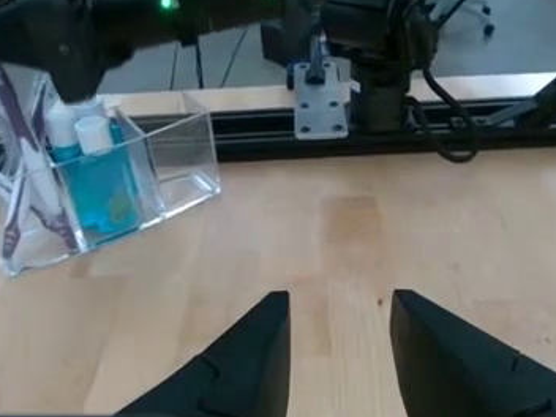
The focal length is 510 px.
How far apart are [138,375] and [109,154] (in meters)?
0.16

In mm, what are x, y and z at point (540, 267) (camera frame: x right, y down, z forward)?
(181, 41, 346)

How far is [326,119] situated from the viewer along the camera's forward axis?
0.50m

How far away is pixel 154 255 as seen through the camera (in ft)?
1.27

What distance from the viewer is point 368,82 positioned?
1.525 ft

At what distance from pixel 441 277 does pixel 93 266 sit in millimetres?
250

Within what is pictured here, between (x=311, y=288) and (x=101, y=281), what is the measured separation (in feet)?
0.49

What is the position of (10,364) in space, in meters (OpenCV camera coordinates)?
(-0.164, 0.095, 0.313)

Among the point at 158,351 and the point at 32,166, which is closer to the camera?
the point at 158,351

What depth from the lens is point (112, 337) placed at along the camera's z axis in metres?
0.33

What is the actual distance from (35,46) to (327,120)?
29.7cm

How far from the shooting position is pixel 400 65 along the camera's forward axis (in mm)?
446

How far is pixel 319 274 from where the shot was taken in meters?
0.36

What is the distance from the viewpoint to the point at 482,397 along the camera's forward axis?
64 mm

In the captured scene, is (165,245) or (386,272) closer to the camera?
(386,272)

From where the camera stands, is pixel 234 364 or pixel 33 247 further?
pixel 33 247

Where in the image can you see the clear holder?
(103, 188)

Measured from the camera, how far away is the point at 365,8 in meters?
0.42
